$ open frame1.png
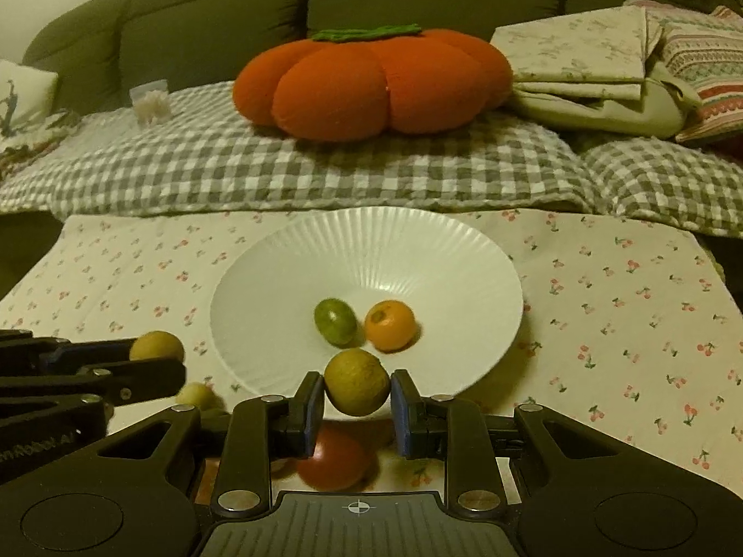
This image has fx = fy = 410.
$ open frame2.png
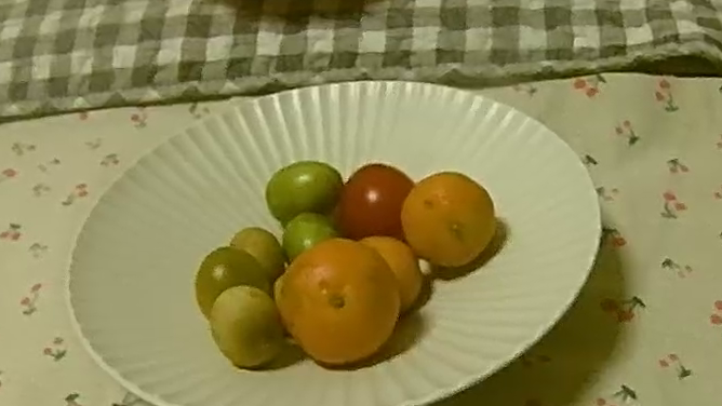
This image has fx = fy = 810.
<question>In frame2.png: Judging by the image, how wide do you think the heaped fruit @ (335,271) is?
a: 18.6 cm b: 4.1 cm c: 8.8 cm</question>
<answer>b</answer>
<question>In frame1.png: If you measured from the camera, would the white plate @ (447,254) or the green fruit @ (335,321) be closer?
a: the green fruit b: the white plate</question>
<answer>a</answer>
